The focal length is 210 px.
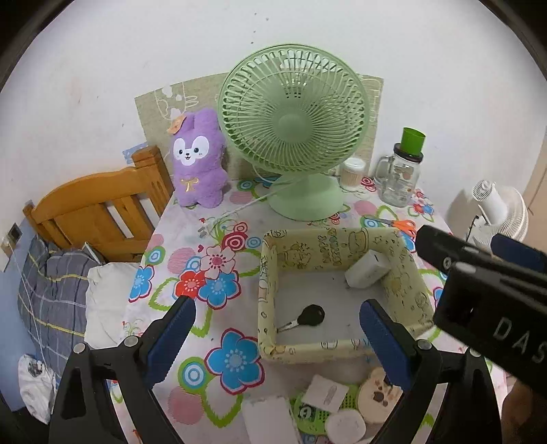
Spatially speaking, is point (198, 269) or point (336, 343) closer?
point (336, 343)

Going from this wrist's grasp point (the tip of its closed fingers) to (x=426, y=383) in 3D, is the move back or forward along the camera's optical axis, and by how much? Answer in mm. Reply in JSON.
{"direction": "back", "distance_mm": 86}

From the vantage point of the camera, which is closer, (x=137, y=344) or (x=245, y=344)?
(x=137, y=344)

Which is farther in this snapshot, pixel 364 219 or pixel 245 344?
pixel 364 219

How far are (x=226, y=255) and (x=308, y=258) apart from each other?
15.4 centimetres

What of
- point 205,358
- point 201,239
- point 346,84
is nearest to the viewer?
point 346,84

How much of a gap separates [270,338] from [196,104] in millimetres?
484

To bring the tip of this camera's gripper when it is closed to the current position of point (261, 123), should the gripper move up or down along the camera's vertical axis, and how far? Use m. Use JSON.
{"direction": "up", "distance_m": 0.188}

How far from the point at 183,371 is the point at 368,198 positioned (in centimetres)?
51.2

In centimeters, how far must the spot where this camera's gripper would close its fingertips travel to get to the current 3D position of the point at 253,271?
22.3

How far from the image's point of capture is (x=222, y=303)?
31.1cm

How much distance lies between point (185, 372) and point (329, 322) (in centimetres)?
22.0

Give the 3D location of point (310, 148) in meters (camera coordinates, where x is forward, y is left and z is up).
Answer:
(0.271, -0.047, 0.125)

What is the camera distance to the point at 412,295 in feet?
0.714

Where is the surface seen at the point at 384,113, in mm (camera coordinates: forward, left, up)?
(408, -271, 315)

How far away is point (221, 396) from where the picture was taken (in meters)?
0.214

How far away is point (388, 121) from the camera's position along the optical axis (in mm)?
423

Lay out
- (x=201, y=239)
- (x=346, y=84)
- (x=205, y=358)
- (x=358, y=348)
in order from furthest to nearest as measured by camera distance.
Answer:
(x=201, y=239) → (x=205, y=358) → (x=346, y=84) → (x=358, y=348)

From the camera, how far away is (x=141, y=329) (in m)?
0.275

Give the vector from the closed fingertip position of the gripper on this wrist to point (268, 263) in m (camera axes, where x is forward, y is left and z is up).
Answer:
(0.121, 0.009, 0.005)

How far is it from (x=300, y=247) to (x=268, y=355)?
0.511 ft

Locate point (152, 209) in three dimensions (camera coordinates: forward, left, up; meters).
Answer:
(0.591, 0.400, 0.096)

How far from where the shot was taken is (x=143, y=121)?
38.8 cm

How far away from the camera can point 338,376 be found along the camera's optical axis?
0.741 feet

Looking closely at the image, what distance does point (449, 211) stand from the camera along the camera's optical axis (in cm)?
64.9

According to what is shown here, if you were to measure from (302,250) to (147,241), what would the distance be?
618mm

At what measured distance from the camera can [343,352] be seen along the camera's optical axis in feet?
0.563
